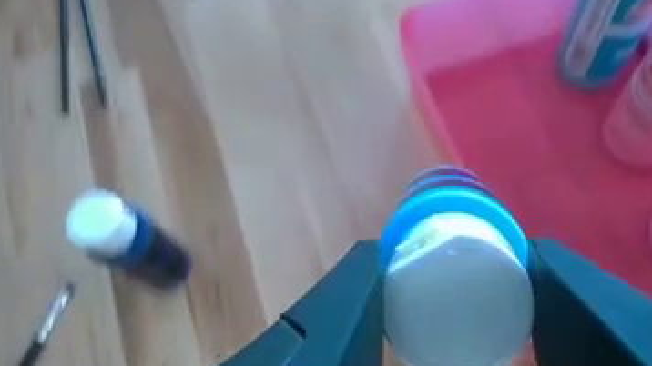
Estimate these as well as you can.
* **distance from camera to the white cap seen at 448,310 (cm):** 10
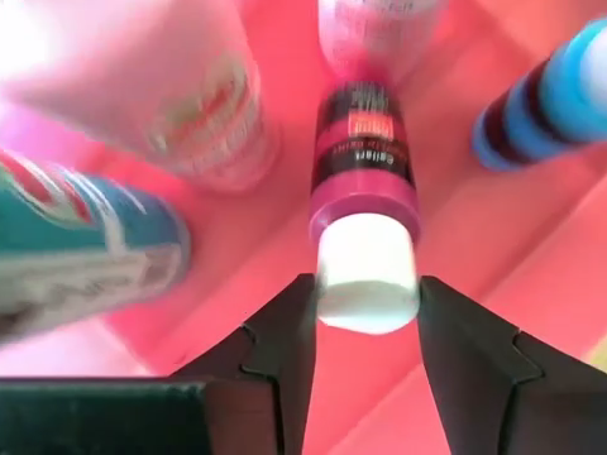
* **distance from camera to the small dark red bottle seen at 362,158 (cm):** 12
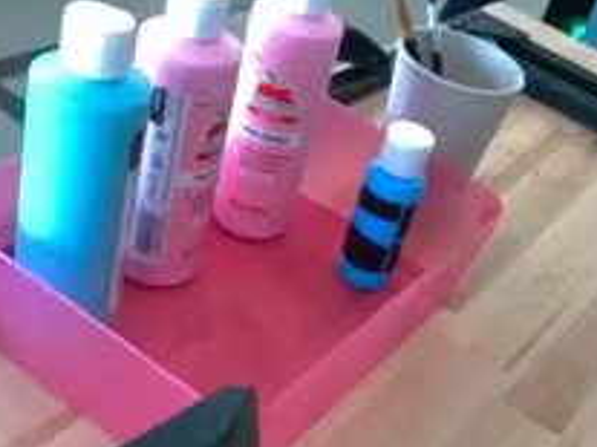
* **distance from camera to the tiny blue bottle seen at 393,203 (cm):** 51
